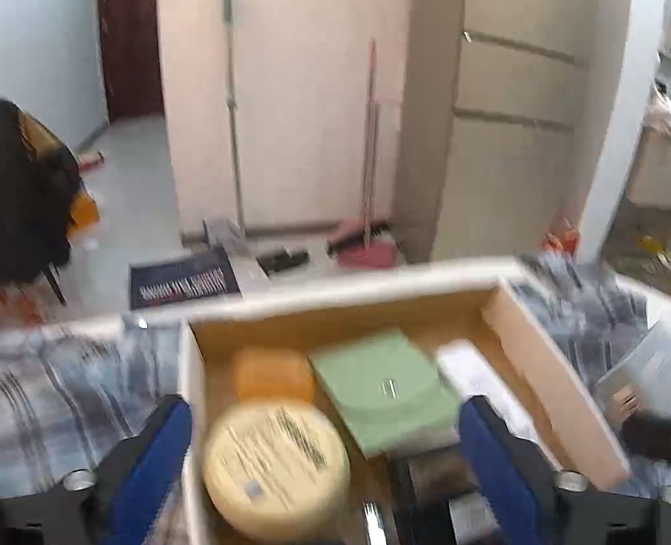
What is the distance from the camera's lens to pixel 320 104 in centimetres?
145.6

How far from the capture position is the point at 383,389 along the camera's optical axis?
0.233 meters

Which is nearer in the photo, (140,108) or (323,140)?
(323,140)

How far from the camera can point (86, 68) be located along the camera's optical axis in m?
2.801

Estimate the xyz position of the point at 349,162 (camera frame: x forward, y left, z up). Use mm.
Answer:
(1623, -61, 462)

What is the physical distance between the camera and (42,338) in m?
0.262

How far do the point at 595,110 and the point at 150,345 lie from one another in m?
1.748

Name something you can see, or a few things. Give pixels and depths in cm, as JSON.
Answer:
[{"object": "black case", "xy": [446, 509], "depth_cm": 15.3}, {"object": "metal nail clipper", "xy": [376, 534], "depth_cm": 17.9}, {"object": "round yellow tin", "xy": [276, 467], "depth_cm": 16.6}, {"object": "green pouch", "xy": [381, 389], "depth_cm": 23.3}, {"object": "orange block", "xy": [273, 373], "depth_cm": 19.7}, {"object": "cardboard box", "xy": [553, 373], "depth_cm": 24.1}]

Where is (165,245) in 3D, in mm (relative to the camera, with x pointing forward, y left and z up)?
(1714, 781, 133)

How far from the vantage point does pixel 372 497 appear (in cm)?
19.8

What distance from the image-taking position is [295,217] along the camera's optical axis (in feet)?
5.688

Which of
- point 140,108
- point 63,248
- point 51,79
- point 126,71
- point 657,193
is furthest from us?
point 140,108

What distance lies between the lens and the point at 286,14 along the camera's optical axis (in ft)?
4.026

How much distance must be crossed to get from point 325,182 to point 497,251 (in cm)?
76.1

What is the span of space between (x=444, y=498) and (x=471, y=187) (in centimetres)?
123.3

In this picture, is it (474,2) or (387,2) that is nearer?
(474,2)

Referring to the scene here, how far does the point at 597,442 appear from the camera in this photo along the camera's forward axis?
194 millimetres

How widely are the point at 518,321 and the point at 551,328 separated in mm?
50
